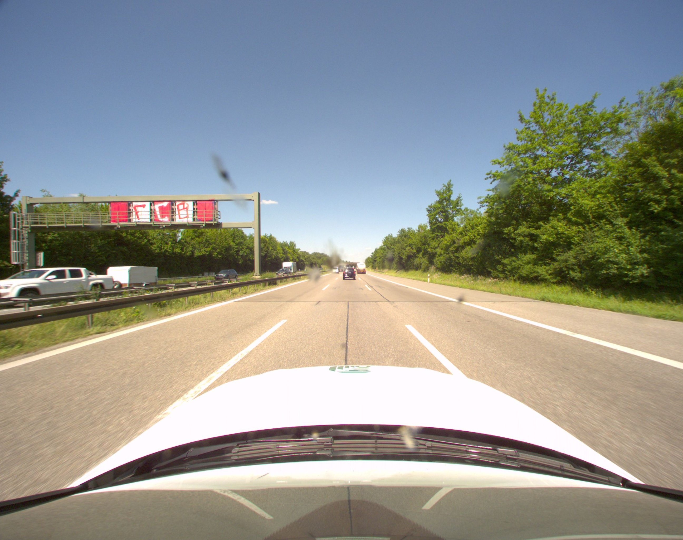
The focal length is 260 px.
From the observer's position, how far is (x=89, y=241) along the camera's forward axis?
29323mm

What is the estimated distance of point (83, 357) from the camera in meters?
4.41

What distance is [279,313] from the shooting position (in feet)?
28.4

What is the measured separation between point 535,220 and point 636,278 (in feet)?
33.9

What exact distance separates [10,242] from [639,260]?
146 feet

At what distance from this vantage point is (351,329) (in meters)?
6.27

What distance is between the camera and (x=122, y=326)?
269 inches

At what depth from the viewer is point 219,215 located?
22493mm

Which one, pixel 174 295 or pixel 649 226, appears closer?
pixel 174 295

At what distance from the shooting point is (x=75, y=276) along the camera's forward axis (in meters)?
13.7

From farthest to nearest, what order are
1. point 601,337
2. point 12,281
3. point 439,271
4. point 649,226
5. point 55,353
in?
point 439,271
point 649,226
point 12,281
point 601,337
point 55,353

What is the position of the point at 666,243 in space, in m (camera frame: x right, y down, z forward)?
(13.09, -1.00, 10.46)

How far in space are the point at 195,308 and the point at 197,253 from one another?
44.9 meters

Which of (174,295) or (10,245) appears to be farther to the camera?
(10,245)

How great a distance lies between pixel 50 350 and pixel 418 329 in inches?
294

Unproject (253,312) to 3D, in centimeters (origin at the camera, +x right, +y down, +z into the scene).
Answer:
(-316, 149, 872)

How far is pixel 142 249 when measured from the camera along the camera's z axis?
118 ft

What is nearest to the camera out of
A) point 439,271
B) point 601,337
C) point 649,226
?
point 601,337

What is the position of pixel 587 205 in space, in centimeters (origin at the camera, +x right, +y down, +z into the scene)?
(1494, -386, 1584)

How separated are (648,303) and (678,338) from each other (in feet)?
25.7

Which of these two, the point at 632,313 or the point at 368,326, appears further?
the point at 632,313

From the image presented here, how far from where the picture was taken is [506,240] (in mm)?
23945

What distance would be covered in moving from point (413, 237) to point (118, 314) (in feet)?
183
